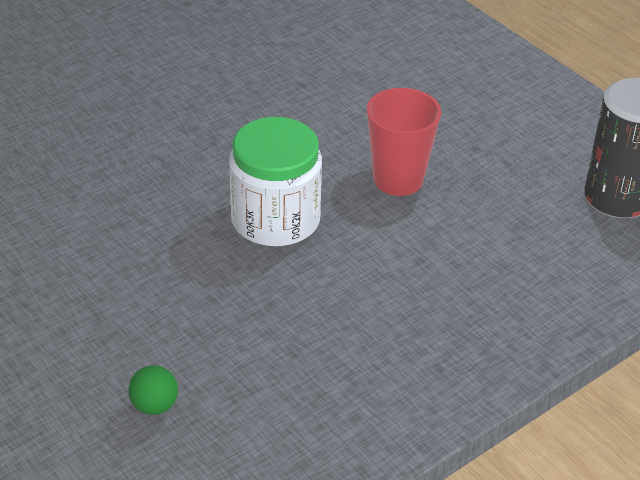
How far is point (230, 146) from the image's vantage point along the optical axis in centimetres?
133.8

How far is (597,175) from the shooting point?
4.109 ft

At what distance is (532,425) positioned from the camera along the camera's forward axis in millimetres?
2071

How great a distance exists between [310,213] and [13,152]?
319 millimetres

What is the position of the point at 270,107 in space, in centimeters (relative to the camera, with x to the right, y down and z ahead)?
(-5.1, -13.7, 138.6)

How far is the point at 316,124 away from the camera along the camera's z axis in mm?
1367

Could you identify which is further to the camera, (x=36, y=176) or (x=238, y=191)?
(x=36, y=176)

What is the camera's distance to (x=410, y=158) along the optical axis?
49.19 inches

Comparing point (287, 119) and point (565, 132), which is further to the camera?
point (565, 132)

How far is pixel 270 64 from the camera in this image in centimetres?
144.2

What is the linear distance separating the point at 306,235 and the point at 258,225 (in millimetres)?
49

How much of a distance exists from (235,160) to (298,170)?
0.059m

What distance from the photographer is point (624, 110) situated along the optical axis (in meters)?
1.194

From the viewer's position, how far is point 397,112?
4.218ft

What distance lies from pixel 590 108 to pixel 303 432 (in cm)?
52.6

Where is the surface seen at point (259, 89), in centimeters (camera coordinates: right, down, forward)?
(-6.4, -15.8, 140.8)

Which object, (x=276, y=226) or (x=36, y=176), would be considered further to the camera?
(x=36, y=176)
